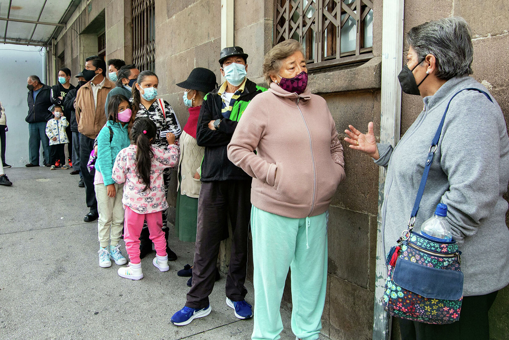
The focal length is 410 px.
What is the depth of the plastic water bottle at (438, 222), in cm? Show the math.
Endpoints: (440, 202), (440, 241)
True size ~ 13.3 cm
Apparent size = 241 - 202 = 39 px
Depth = focal length * true size / apparent size = 410 * 13.3 / 39 = 139.8 cm
